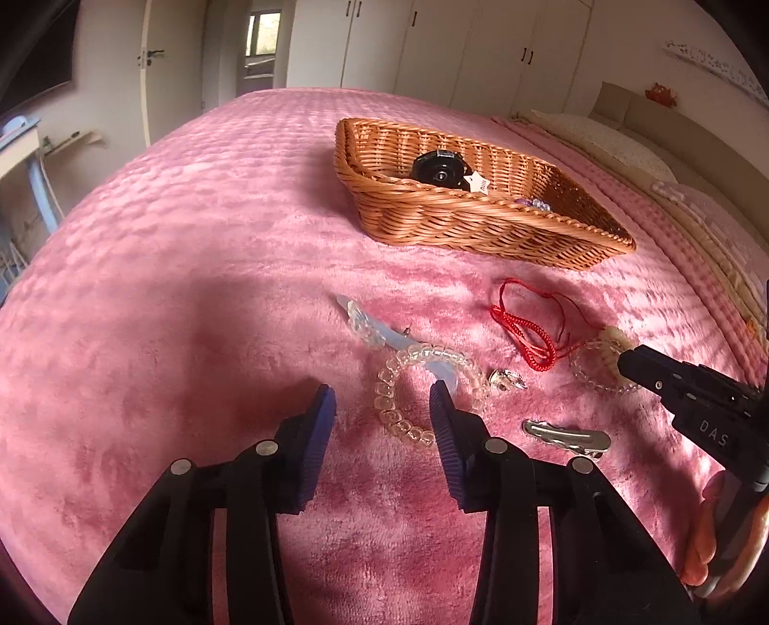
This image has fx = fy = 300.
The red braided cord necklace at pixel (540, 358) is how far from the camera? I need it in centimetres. Approximately 16.4 centimetres.
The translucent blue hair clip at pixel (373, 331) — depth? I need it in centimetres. Its depth is about 15.1 centimetres.
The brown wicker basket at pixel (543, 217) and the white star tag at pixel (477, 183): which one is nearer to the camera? The brown wicker basket, I think.
